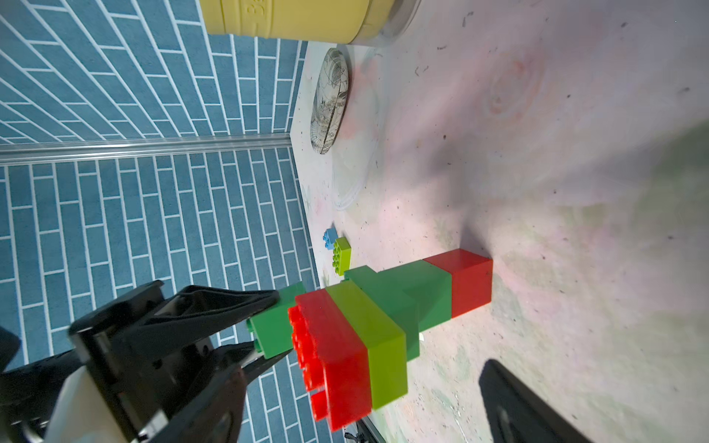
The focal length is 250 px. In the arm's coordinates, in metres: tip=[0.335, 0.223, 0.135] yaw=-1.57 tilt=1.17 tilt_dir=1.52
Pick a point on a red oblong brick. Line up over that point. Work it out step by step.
Red oblong brick: pixel (333, 353)
Going straight down, the gripper lands at: (564, 288)
Offset right in the image ≈ -0.013 m
Offset up in the image ≈ -0.002 m
Image right, in the arm's axes = (cos(yaw), sin(yaw)) = (cos(-1.57), sin(-1.57)) = (0.001, -1.000)
Image up, in the arm's axes = (-sin(yaw), cos(yaw)) = (1.000, 0.001)
Move = offset right × image right + offset up × image up = -0.013 × (0.001, -1.000) + (-0.002) × (1.000, 0.001) = (-0.002, 0.013) m
Goal = tip + move = (0.335, 0.223) + (-0.002, 0.013) = (0.333, 0.236) m
Length of the move = √((-0.002)² + 0.013²) = 0.013 m
Lined up already (within 0.02 m)? 0.013 < 0.02, so yes
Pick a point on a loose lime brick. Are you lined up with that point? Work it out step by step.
Loose lime brick: pixel (342, 255)
Going straight down, the gripper lands at: (564, 288)
Offset right in the image ≈ -0.317 m
Offset up in the image ≈ -0.143 m (measured in the arm's xy plane; from this camera angle, the point appears above the landing spot)
Image right, in the arm's axes = (cos(yaw), sin(yaw)) = (cos(-1.57), sin(-1.57)) = (0.001, -1.000)
Image up, in the arm's axes = (-sin(yaw), cos(yaw)) = (1.000, 0.001)
Move = offset right × image right + offset up × image up = -0.317 × (0.001, -1.000) + (-0.143) × (1.000, 0.001) = (-0.143, 0.317) m
Goal = tip + move = (0.335, 0.223) + (-0.143, 0.317) = (0.192, 0.540) m
Length of the move = √((-0.143)² + 0.317²) = 0.348 m
Lined up (within 0.02 m)? 0.348 ≥ 0.02, so no
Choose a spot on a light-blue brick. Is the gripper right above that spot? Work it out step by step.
Light-blue brick: pixel (329, 237)
Going straight down, the gripper lands at: (564, 288)
Offset right in the image ≈ -0.388 m
Offset up in the image ≈ -0.141 m (measured in the arm's xy plane; from this camera angle, the point appears above the landing spot)
Image right, in the arm's axes = (cos(yaw), sin(yaw)) = (cos(-1.57), sin(-1.57)) = (0.001, -1.000)
Image up, in the arm's axes = (-sin(yaw), cos(yaw)) = (1.000, 0.001)
Move = offset right × image right + offset up × image up = -0.388 × (0.001, -1.000) + (-0.141) × (1.000, 0.001) = (-0.141, 0.388) m
Goal = tip + move = (0.335, 0.223) + (-0.141, 0.388) = (0.194, 0.611) m
Length of the move = √((-0.141)² + 0.388²) = 0.413 m
Lined up (within 0.02 m)? 0.413 ≥ 0.02, so no
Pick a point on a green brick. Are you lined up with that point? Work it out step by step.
Green brick: pixel (272, 329)
Going straight down, the gripper lands at: (564, 288)
Offset right in the image ≈ -0.079 m
Offset up in the image ≈ -0.042 m
Image right, in the arm's axes = (cos(yaw), sin(yaw)) = (cos(-1.57), sin(-1.57)) = (0.001, -1.000)
Image up, in the arm's axes = (-sin(yaw), cos(yaw)) = (1.000, 0.001)
Move = offset right × image right + offset up × image up = -0.079 × (0.001, -1.000) + (-0.042) × (1.000, 0.001) = (-0.042, 0.079) m
Goal = tip + move = (0.335, 0.223) + (-0.042, 0.079) = (0.293, 0.302) m
Length of the move = √((-0.042)² + 0.079²) = 0.089 m
Lined up (within 0.02 m)? 0.089 ≥ 0.02, so no
